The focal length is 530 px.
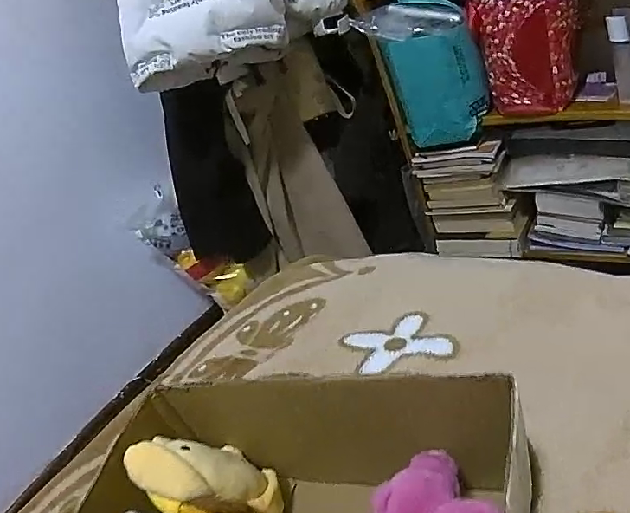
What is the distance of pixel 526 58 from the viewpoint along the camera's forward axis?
948 mm

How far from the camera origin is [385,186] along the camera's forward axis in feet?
4.33

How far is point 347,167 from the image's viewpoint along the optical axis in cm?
127.4

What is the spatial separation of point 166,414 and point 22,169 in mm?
1038

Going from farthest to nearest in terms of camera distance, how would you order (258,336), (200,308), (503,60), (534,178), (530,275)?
(200,308) → (534,178) → (503,60) → (258,336) → (530,275)

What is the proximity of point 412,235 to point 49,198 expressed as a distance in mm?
898

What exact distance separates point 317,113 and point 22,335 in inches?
33.97

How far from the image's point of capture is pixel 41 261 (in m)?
1.18

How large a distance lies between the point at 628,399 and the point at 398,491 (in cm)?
21.2

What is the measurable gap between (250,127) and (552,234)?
0.70m

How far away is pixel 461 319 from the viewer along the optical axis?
491mm

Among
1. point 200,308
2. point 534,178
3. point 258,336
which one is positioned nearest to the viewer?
point 258,336

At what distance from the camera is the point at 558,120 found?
97.0cm

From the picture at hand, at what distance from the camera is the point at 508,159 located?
3.706ft

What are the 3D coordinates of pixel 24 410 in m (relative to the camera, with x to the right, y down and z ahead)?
(-0.722, 0.335, 1.137)

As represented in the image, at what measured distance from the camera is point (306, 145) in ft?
3.99

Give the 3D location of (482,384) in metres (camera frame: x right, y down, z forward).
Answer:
(0.083, 0.062, 0.251)

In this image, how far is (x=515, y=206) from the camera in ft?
3.73

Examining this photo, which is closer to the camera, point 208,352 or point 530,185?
point 208,352

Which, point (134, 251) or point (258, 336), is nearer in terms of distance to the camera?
point (258, 336)

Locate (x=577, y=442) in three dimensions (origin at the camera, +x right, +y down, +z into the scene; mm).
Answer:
(182, 121, 319)

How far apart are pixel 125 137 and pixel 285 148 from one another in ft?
1.44
